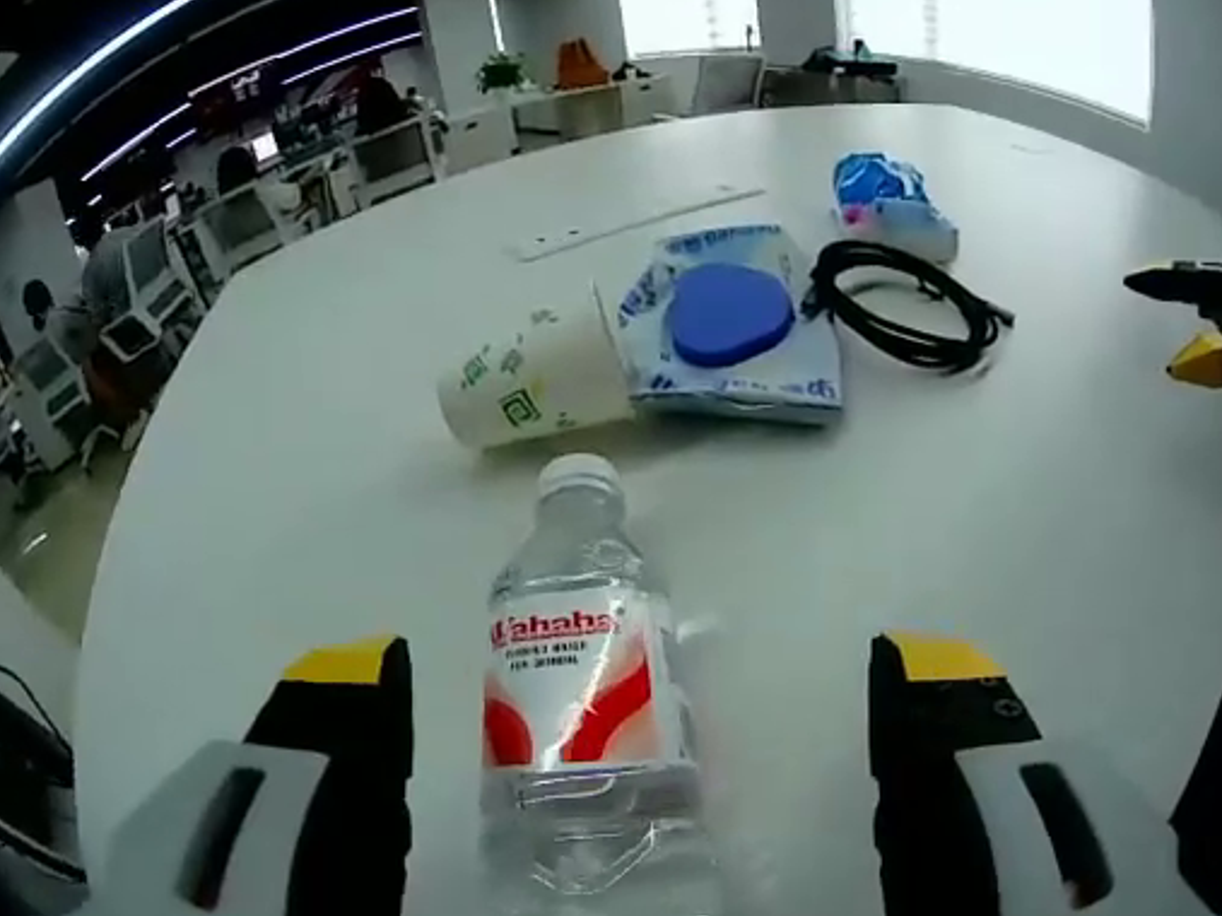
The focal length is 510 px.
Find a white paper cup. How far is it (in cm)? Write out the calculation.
Position in the image: (550, 379)
Edge pixels: (516, 333), (546, 435)
Size in pixels = sqrt((546 - 516)^2 + (435 - 333)^2) = 106 px
Real size: about 4.9 cm
Depth = focal length * real size / size in pixels = 510 * 4.9 / 106 = 23.6 cm
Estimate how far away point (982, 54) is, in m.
1.53
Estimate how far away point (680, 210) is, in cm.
52.1
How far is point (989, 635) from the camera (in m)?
0.15
